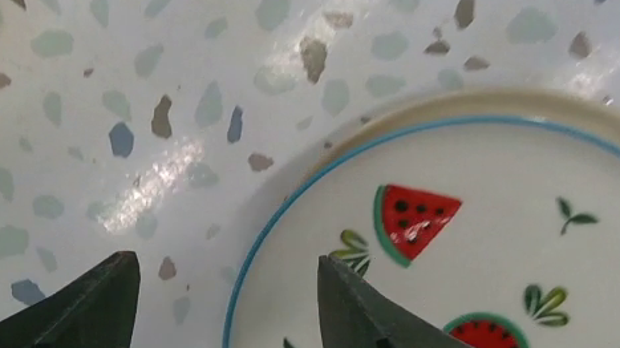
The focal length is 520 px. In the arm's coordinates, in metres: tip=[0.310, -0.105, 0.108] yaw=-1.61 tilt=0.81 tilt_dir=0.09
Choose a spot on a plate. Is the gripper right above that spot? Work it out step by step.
Plate: pixel (510, 230)
Going straight down, the gripper lands at: (261, 223)
Gap right in the image ≈ 0.106 m
Gap up in the image ≈ 0.001 m
Image right, in the arm's axes = (cos(yaw), sin(yaw)) = (cos(-1.61), sin(-1.61)) = (-0.039, -0.999)
Image up, in the arm's axes = (-sin(yaw), cos(yaw)) = (0.999, -0.039)
Move = gap right * image right + gap up * image up = 0.106 * (-0.039, -0.999) + 0.001 * (0.999, -0.039) = (-0.003, -0.106) m
Target = tip + move = (0.310, -0.105) + (-0.003, -0.106) = (0.307, -0.211) m
Length of the move = sqrt((-0.003)^2 + (-0.106)^2) = 0.106 m
Lined up (within 0.02 m)? 0.106 >= 0.02, so no
